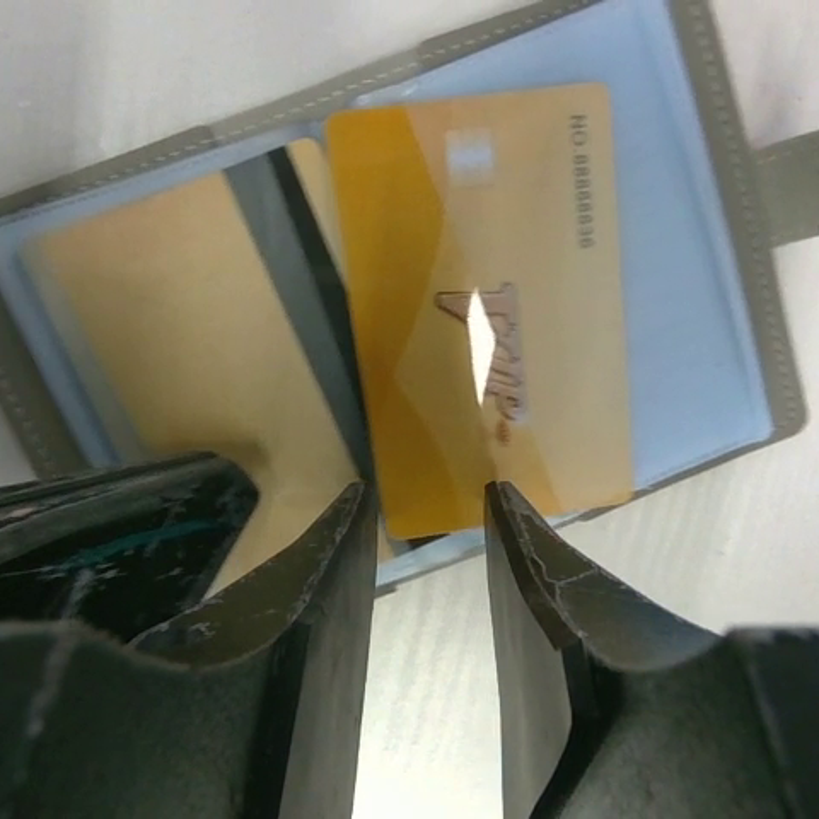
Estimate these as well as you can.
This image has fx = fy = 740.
Is the grey folding wallet farther from the right or left edge of the photo?
A: left B: right
A
Suppose someone exchanges the positions of the gold VIP card located at (473, 178) and the grey folding wallet; where would the gold VIP card located at (473, 178) sit relative to the grey folding wallet in the photo, right or left?
A: left B: right
B
